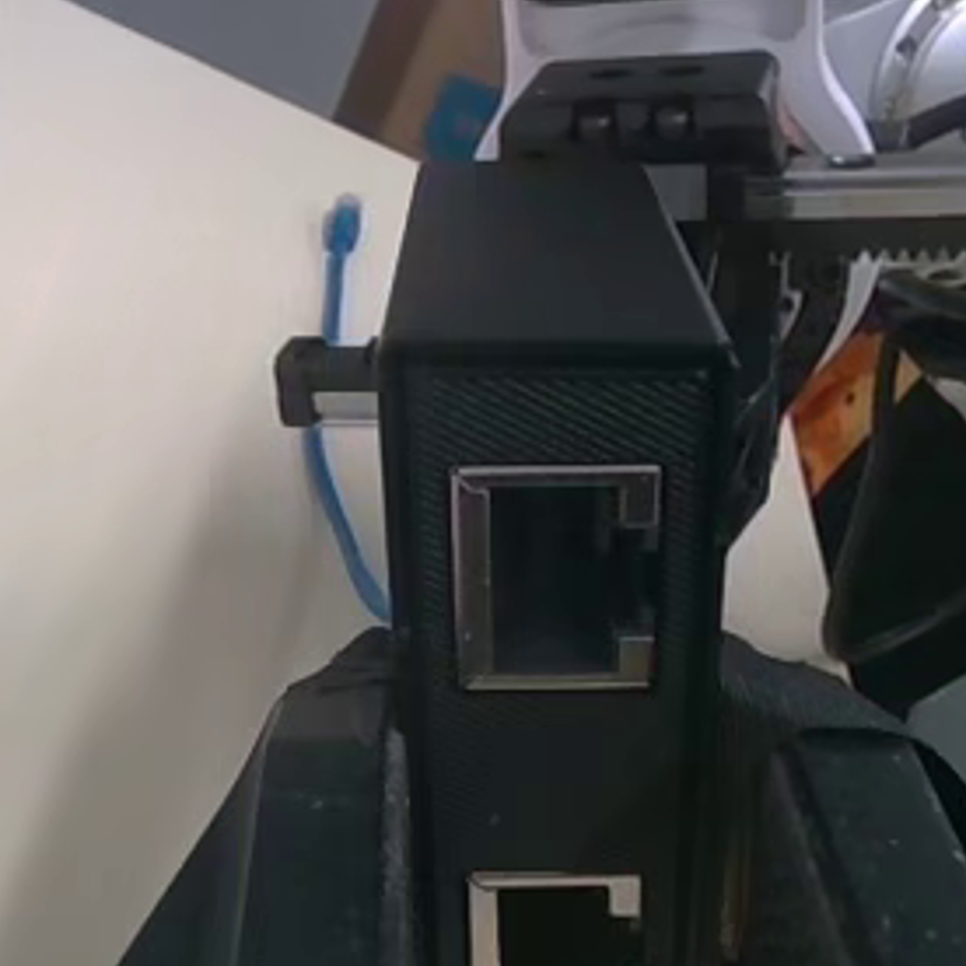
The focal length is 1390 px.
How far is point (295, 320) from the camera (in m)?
0.453
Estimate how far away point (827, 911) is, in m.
0.065
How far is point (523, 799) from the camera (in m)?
0.087
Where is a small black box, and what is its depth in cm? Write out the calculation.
Position in the image: (554, 348)
Endpoints: (397, 631), (715, 631)
Apparent span = 715 − 397 = 318 px
True span ≈ 1.9 cm
Depth = focal length × true span ÷ apparent span = 1390 × 1.9 ÷ 318 = 8.3 cm
